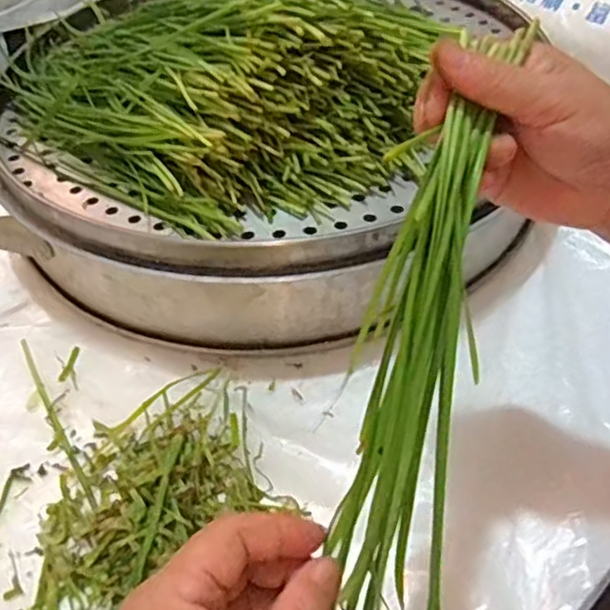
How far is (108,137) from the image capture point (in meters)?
0.53

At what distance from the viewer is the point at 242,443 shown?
0.45m

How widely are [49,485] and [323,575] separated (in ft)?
0.83

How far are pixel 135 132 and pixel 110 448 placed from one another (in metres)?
0.24

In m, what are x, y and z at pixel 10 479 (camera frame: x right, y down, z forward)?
(-0.198, 0.117, 0.447)

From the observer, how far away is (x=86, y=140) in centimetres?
54.2

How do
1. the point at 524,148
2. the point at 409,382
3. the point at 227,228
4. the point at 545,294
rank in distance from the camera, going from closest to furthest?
1. the point at 409,382
2. the point at 524,148
3. the point at 227,228
4. the point at 545,294

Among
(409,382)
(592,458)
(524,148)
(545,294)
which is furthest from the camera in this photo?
(545,294)

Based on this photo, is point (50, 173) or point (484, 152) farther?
point (50, 173)

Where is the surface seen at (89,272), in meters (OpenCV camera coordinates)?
(-0.164, -0.025, 0.499)

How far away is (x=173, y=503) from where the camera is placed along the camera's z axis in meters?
0.42

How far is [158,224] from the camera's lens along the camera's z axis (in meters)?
0.50

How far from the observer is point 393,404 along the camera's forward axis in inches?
10.84

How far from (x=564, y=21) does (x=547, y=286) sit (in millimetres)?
338

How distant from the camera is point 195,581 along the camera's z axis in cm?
24.4

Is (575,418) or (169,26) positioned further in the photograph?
(169,26)

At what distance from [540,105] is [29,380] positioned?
0.40 meters

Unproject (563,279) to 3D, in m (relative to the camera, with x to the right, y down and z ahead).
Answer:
(0.213, -0.021, 0.542)

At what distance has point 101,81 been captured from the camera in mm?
572

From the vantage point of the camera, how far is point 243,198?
0.50 metres

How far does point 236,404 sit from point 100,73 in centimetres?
33.1

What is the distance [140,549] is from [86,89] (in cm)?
39.6
